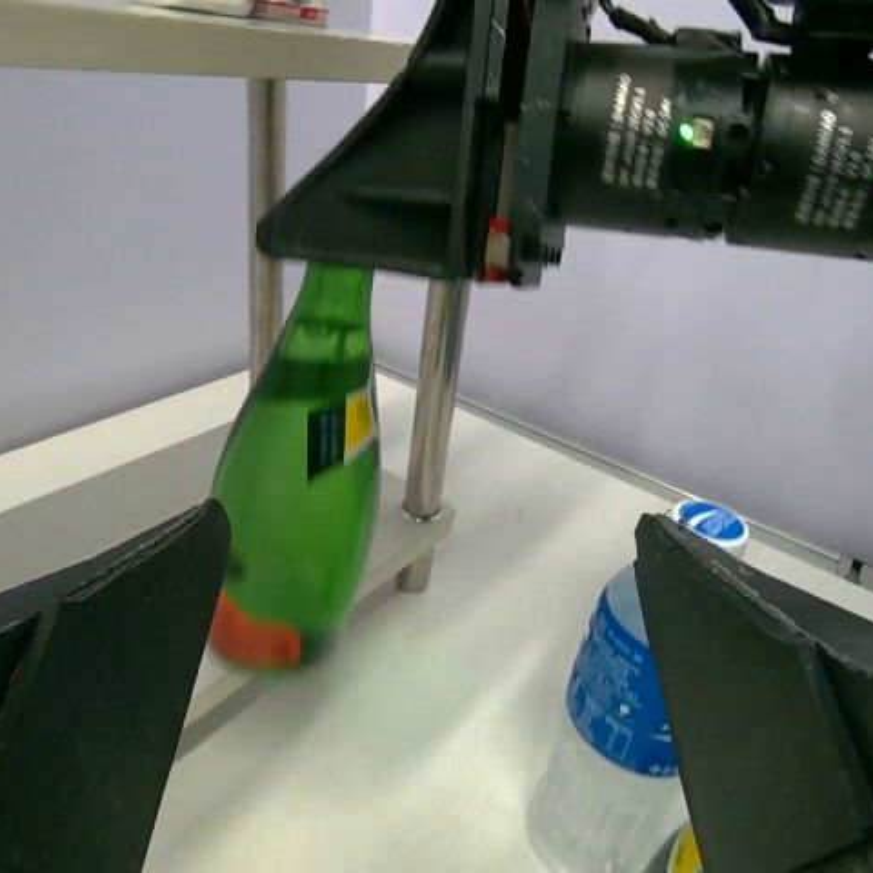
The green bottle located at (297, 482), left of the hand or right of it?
Left.

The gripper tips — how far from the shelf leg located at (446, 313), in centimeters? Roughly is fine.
Around 28 cm.

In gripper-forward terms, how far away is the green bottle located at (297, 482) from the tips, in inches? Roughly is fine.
Around 3 in.

